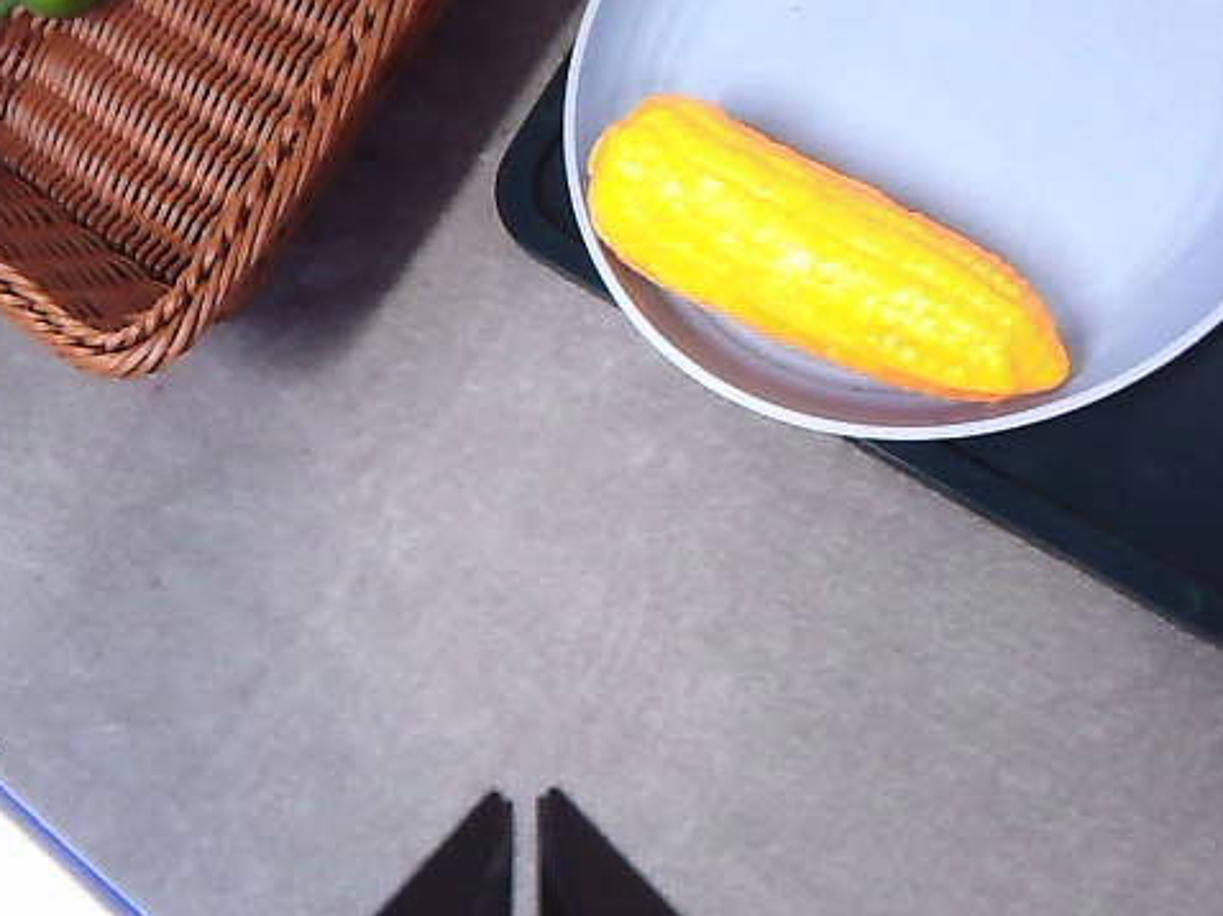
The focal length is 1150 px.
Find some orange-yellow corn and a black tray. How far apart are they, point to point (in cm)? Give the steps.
Orange-yellow corn: at (740, 223), depth ≈ 30.6 cm
Black tray: at (1173, 487), depth ≈ 30.2 cm
Gap across the image ≈ 13.2 cm
Depth gap = 30.6 − 30.2 = 0.4 cm
Total distance = √(gap across the image² + depth gap²) = √(13.2² + 0.4²) = 13.2 cm
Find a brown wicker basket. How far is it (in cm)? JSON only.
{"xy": [108, 167], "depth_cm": 41.5}
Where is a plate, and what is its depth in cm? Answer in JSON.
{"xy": [1093, 103], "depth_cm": 31.8}
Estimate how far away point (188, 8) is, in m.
0.415
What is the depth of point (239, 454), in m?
0.391
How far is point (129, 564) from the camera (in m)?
0.399
